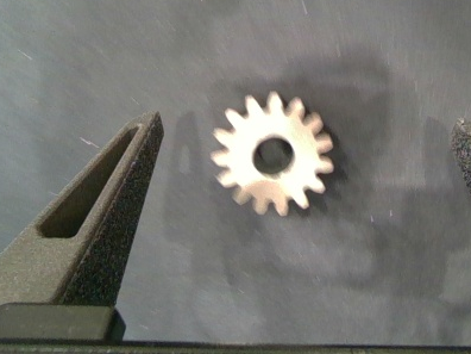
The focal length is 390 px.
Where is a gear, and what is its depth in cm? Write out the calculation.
Location: (272, 122)
Endpoints: (272, 92), (272, 203)
Size in the image = 203 − 92 = 111 px
True size ≈ 4.3 cm
Distance = focal length × true size / size in the image = 390 × 4.3 / 111 = 15.1 cm
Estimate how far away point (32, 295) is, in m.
0.07
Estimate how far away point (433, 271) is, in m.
0.17
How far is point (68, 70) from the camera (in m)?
0.16
